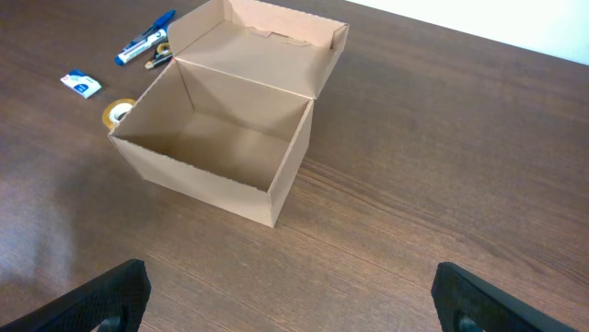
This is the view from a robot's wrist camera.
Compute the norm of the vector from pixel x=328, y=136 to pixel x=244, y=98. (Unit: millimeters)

136

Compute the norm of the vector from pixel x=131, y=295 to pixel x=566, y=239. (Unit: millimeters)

491

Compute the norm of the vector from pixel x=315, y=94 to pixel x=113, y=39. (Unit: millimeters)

432

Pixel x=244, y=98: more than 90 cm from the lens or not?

No.

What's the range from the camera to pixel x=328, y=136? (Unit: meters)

0.45

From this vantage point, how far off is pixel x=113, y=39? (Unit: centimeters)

55

